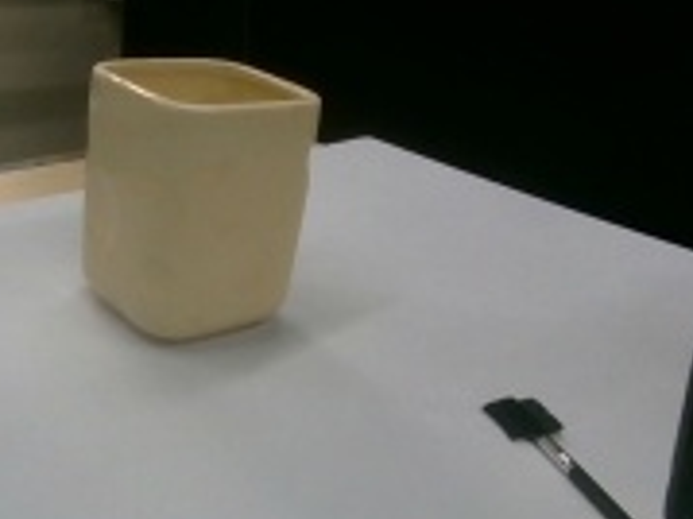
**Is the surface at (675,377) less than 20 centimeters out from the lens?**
no

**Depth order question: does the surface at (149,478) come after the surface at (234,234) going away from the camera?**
no

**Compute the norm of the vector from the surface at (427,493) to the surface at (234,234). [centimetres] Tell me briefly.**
Roughly 13.4 centimeters.

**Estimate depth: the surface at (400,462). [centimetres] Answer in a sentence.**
It's about 32.7 centimeters away.

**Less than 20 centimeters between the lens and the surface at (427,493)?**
no

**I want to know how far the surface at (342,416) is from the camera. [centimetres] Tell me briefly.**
Somewhere near 34.9 centimeters.

